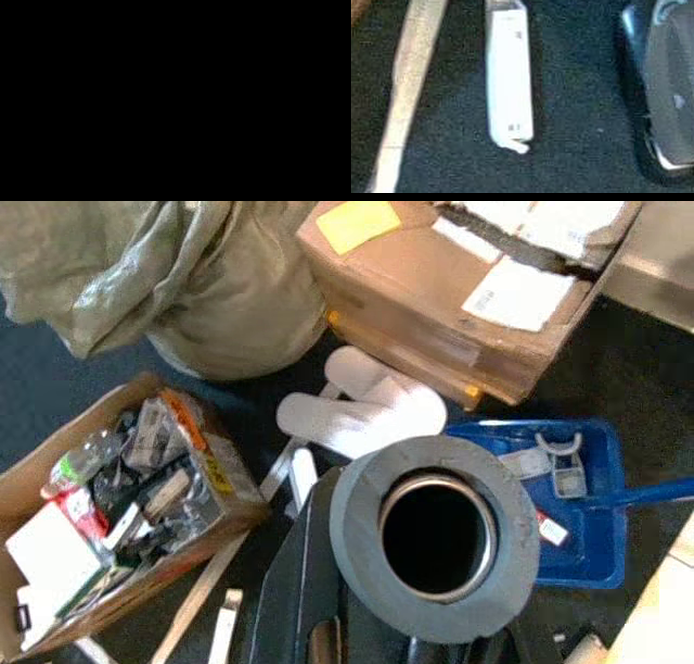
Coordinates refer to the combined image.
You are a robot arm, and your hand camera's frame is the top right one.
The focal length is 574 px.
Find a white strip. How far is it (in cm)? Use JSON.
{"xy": [505, 62], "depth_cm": 56.5}
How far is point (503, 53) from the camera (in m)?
0.564
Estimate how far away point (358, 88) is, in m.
0.604
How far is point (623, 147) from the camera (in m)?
0.612
